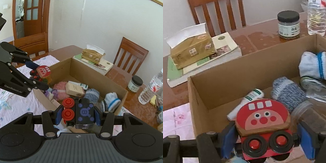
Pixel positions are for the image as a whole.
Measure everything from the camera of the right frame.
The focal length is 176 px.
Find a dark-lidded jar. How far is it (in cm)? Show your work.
Location: (288, 25)
Endpoints: (277, 25), (299, 24)
Apparent size = √((299 − 277)² + (25 − 24)²) = 22 px
True size ≈ 6.9 cm
Distance from the camera = focal length × true size ÷ apparent size = 176 × 6.9 ÷ 22 = 55.2 cm
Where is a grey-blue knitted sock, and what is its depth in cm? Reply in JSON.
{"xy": [288, 93], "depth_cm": 34.1}
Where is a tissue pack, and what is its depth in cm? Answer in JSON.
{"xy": [191, 49], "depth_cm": 45.1}
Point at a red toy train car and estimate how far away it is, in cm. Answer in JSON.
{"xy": [264, 127], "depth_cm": 13.7}
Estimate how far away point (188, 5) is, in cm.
105.4
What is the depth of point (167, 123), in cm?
35.1
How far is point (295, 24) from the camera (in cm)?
51.8
